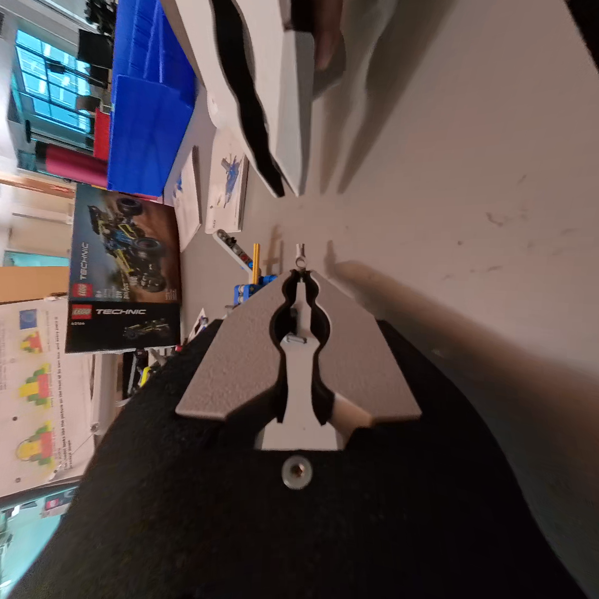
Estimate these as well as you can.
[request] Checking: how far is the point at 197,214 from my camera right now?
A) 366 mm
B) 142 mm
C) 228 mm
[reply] A
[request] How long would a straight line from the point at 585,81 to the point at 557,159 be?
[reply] 23 mm
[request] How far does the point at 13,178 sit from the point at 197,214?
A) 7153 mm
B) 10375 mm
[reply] A
